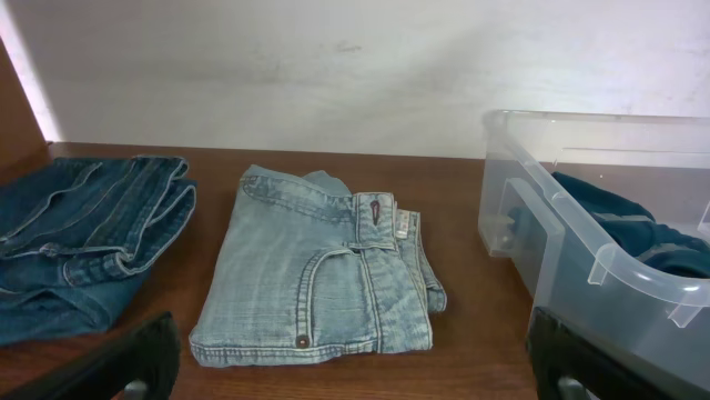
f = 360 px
How big is the sideways gap from the hand to the jeans @ <326, 292>, and which way? Left: 0.022 meters
the depth at the jeans @ <326, 292>? Approx. 0.282 meters
